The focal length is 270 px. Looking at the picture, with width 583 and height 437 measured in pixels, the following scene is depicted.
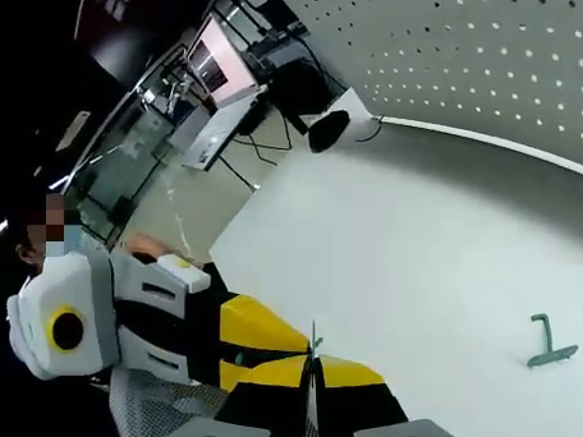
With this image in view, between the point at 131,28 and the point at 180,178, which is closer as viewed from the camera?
the point at 131,28

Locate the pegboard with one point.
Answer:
(519, 44)

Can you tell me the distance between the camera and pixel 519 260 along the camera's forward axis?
174 mm

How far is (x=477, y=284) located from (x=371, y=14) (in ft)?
0.983

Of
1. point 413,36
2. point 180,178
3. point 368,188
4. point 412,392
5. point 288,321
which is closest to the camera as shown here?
point 412,392

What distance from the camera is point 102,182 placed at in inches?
180.90

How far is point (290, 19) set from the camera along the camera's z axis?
2.175m

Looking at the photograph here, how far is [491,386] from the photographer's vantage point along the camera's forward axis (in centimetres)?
13.4

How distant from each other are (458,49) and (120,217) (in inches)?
236.27

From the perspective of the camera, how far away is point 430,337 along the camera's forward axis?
0.196 metres

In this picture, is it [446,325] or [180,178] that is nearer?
[446,325]

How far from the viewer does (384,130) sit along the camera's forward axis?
1.324ft

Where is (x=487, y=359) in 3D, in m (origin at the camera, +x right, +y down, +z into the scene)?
(0.154, 0.111, 0.150)

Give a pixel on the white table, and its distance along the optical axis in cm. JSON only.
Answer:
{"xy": [417, 248], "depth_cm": 25.6}

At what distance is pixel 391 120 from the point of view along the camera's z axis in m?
0.404

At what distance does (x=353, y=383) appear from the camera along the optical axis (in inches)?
3.06

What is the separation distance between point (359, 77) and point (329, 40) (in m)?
0.074

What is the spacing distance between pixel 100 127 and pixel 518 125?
6264 millimetres

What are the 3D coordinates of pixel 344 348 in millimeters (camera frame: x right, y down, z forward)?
(52, 129, 244)
